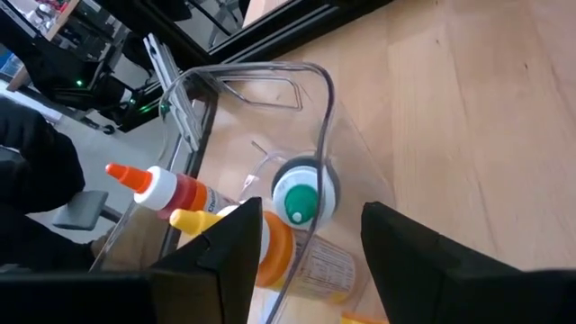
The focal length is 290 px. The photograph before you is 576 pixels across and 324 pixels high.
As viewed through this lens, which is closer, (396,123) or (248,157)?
(396,123)

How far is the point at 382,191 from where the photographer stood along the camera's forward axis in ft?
0.659

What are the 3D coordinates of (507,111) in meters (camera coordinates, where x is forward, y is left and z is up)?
(0.175, -0.134, 0.030)

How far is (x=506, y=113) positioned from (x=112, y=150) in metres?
3.635

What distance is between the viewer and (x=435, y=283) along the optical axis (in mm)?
61

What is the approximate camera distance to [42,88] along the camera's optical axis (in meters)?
0.474

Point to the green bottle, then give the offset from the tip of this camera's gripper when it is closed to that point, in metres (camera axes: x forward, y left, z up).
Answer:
(302,194), offset (0.013, 0.004, 0.004)

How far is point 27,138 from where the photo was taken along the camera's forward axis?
0.653 metres

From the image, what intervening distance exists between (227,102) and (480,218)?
12.49 inches

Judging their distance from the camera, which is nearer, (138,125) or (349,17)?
(349,17)

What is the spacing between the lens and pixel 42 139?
0.681m

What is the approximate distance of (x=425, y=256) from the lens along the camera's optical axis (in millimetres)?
65

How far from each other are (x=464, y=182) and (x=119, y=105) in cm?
56.6

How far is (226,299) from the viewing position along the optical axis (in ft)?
0.209

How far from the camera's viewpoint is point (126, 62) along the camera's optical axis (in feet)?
12.125

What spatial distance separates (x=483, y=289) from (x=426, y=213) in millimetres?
139

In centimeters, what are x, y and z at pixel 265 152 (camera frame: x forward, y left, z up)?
(29.7, 2.0, 0.8)

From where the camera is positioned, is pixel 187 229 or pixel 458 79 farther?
pixel 458 79
